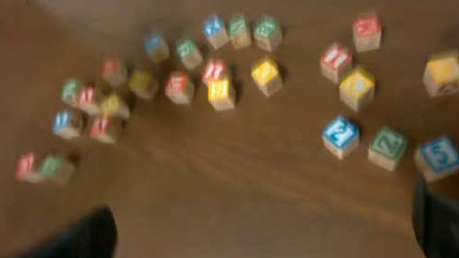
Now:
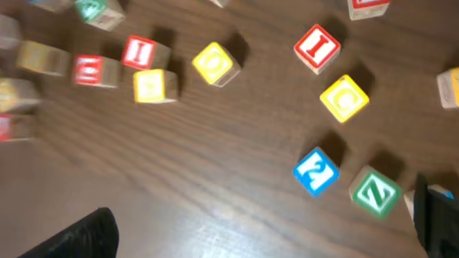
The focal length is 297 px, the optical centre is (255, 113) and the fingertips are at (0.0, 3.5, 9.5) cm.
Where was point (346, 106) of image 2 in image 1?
[358, 89]
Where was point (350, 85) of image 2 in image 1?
[360, 76]
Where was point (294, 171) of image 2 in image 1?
[323, 135]
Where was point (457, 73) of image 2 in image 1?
[432, 65]
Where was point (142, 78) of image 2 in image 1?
[214, 85]
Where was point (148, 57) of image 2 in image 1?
[219, 74]
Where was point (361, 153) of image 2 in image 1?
[373, 128]
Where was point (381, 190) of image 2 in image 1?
[391, 142]
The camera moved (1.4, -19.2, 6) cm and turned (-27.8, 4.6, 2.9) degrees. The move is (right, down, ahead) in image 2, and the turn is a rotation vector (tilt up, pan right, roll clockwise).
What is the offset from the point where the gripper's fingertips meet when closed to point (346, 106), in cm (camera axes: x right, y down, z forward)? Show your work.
Match in image 1: (358, 89)
Lens distortion: small
With the camera's turn undone = (358, 89) rotated by (27.8, -4.6, -2.9) degrees = (342, -78)
Disparity in y = -78 - 106 = -184 px
Pixels from centre = -78 - 113 = -191 px
Depth = (focal length * move down - pixels from centre * move ahead) / disparity = (297 * (-19.2) - (-191) * 6) / (-184) = (-5702.4 - (-1146)) / (-184) = -4556.4 / (-184) = 24.8 cm
Right of the camera = (x - centre x) * depth / focal length = (346 - 255) * 24.8 / 297 = 7.6 cm
Down from the camera = (y - centre y) * depth / focal length = (106 - 113) * 24.8 / 297 = -0.6 cm
From the fingertips = (right, down, depth) - fingertips = (7.6, -0.6, 24.8) - (0.0, 3.5, 9.5) = (7.6, -4.1, 15.3) cm
Would closing now pinch that exact spot? no
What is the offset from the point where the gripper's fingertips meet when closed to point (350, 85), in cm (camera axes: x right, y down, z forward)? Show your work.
Match in image 1: (360, 76)
Lens distortion: small
With the camera's turn undone = (360, 76) rotated by (27.8, -4.6, -2.9) degrees = (346, -97)
Disparity in y = -97 - 85 = -182 px
Pixels from centre = -97 - 113 = -210 px
Depth = (focal length * move down - pixels from centre * move ahead) / disparity = (297 * (-19.2) - (-210) * 6) / (-182) = (-5702.4 - (-1260)) / (-182) = -4442.4 / (-182) = 24.4 cm
Right of the camera = (x - centre x) * depth / focal length = (350 - 255) * 24.4 / 297 = 7.8 cm
Down from the camera = (y - centre y) * depth / focal length = (85 - 113) * 24.4 / 297 = -2.3 cm
From the fingertips = (right, down, depth) - fingertips = (7.8, -2.3, 24.4) - (0.0, 3.5, 9.5) = (7.8, -5.8, 14.9) cm
Would closing now pinch that exact spot? no
